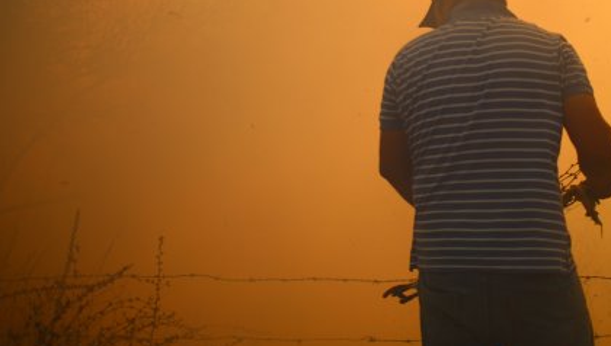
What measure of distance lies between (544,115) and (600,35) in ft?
59.8

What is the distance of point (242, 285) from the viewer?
37.1ft

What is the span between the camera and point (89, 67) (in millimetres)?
11121

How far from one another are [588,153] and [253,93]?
1364cm

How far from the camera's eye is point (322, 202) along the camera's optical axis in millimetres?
14568

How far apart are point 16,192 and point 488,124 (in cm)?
1023

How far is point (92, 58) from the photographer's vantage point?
11.1 m

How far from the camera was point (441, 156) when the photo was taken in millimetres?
2028

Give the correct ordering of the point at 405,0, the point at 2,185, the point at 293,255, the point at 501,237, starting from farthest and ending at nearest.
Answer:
the point at 405,0 → the point at 293,255 → the point at 2,185 → the point at 501,237

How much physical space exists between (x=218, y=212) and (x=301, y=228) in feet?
4.83

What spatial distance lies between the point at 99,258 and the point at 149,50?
3.28 meters

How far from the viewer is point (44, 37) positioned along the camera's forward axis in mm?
10314

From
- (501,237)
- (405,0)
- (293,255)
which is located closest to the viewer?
(501,237)

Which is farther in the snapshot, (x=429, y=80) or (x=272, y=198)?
(x=272, y=198)

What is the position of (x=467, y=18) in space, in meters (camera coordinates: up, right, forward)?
(0.46, 0.48, 2.14)

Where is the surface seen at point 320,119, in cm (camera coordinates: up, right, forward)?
(114, 36, 1605)

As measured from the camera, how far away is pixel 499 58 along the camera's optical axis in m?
1.96

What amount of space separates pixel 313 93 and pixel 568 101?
47.2 feet

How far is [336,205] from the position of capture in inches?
573

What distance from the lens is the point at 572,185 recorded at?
9.26ft

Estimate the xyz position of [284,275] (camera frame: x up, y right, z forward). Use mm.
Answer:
(-1606, -283, 12201)

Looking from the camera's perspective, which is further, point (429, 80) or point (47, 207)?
point (47, 207)

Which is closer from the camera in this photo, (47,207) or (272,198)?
(47,207)
